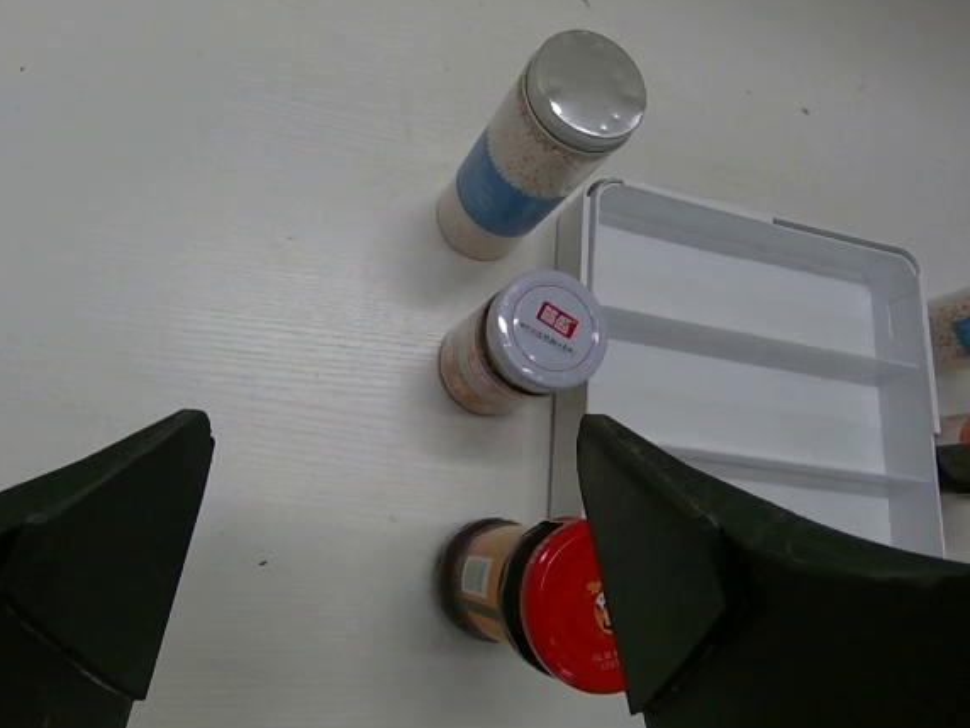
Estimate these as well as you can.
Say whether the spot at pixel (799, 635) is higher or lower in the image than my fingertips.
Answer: lower
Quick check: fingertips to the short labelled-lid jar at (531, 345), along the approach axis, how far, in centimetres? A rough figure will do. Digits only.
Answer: 13
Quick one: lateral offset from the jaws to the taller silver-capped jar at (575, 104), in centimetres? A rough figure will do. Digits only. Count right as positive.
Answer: 8
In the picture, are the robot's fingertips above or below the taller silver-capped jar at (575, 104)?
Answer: below
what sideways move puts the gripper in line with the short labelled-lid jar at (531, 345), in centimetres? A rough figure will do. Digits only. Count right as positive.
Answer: 6
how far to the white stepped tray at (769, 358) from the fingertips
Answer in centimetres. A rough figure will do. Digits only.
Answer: 41
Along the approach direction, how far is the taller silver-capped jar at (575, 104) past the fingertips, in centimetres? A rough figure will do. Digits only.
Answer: 19
